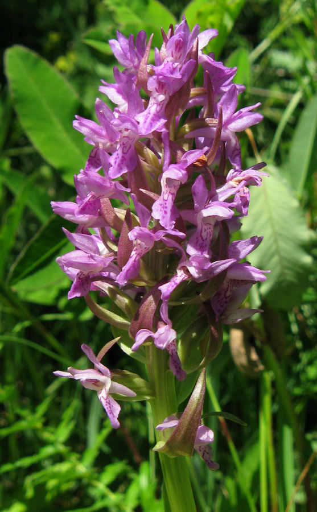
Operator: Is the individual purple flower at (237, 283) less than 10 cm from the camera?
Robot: No.
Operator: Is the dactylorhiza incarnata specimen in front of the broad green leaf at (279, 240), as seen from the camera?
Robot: Yes.
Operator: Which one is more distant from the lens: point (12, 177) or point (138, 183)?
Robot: point (12, 177)
